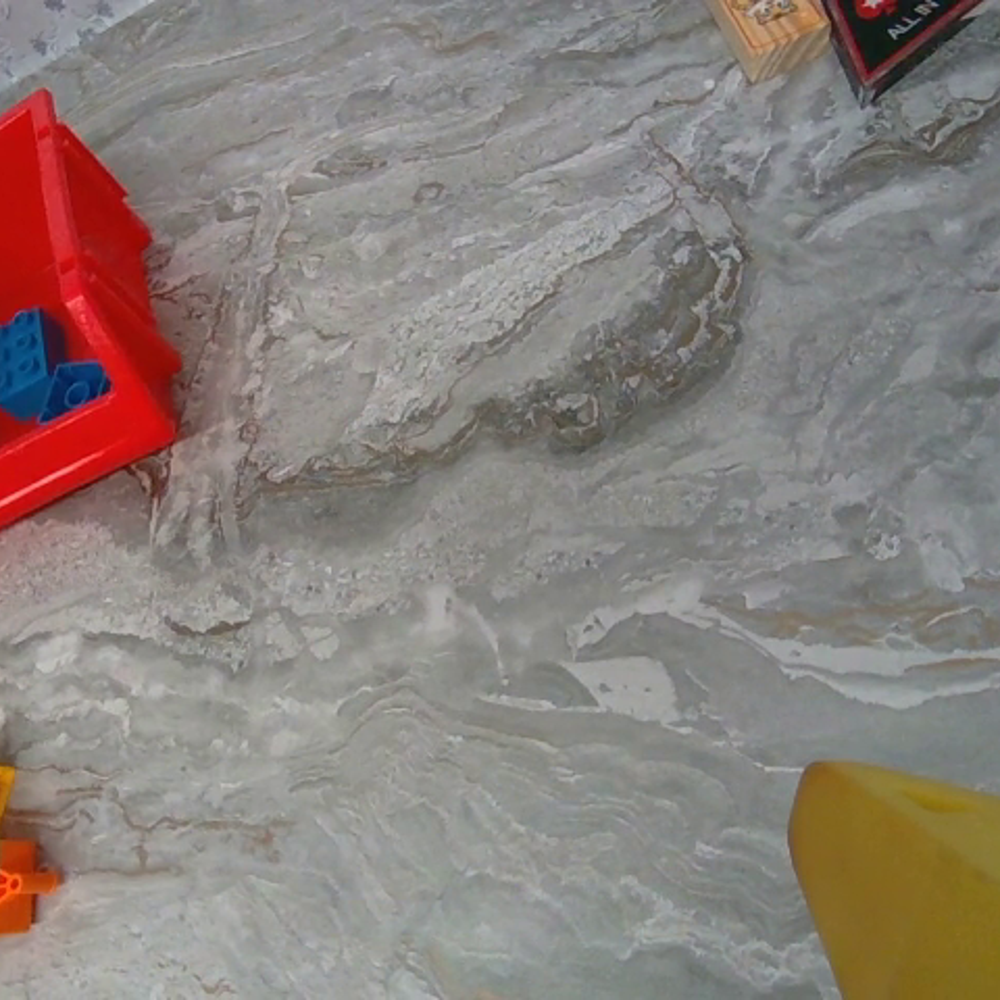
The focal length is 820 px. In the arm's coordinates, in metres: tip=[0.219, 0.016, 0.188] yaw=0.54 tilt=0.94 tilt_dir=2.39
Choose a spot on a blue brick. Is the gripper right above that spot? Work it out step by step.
Blue brick: pixel (28, 348)
Where the gripper would land: (610, 853)
Error right in the picture ≈ -0.240 m
Error up in the picture ≈ 0.231 m
Picture right, in the arm's axes = (cos(yaw), sin(yaw)) = (cos(0.54), sin(0.54)) = (0.858, 0.514)
Picture up, in the arm's axes = (-sin(yaw), cos(yaw)) = (-0.514, 0.858)
Move = error right × picture right + error up × picture up = -0.240 × (0.858, 0.514) + 0.231 × (-0.514, 0.858) = (-0.325, 0.075) m
Target = tip + move = (0.219, 0.016) + (-0.325, 0.075) = (-0.106, 0.091) m
Distance to move = √((-0.325)² + 0.075²) = 0.334 m
Lined up (within 0.02 m)? 0.334 ≥ 0.02, so no
